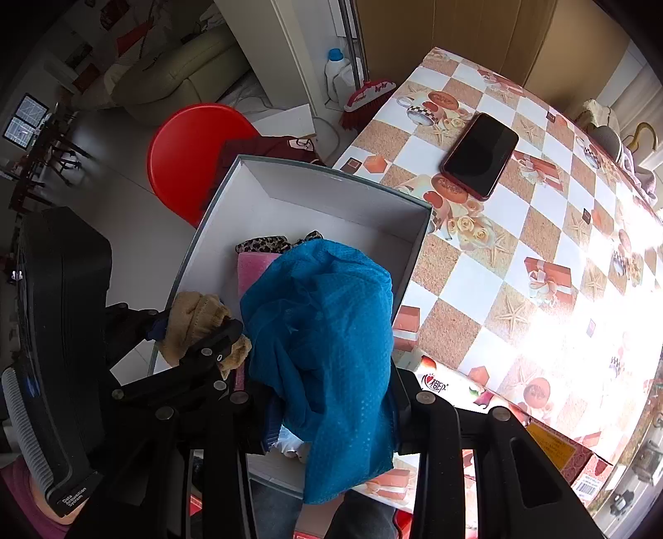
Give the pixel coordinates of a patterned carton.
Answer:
(551,440)

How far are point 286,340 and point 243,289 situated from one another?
18.4 cm

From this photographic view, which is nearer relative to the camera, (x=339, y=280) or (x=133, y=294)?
(x=339, y=280)

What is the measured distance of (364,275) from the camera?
0.303 feet

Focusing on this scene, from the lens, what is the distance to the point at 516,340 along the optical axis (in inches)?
9.94

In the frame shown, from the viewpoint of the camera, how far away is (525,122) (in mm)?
283

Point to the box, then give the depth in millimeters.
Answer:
(344,195), 248 millimeters

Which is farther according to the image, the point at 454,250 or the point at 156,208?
the point at 156,208

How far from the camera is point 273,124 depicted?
781mm

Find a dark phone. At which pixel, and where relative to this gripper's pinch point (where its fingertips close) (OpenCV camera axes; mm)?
(481, 155), offset (205, -215, 153)

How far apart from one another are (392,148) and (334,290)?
1.002ft

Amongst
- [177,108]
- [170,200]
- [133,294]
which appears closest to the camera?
[170,200]

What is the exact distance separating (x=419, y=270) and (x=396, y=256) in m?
0.032

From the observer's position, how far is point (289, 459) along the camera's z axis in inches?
9.00

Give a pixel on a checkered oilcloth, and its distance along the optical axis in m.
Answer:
(518,232), 0.270 m

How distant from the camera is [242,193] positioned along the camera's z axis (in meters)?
0.269

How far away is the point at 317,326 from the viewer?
0.272 feet

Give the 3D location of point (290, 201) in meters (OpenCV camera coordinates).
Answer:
(-0.057, -0.106, 0.316)

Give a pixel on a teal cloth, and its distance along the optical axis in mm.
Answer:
(327,344), 79 mm

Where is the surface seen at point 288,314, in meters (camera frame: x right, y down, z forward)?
(-0.016, 0.011, 0.090)

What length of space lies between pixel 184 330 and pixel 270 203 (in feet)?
0.727

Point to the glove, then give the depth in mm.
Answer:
(199, 319), 159 mm

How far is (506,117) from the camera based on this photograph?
291 millimetres
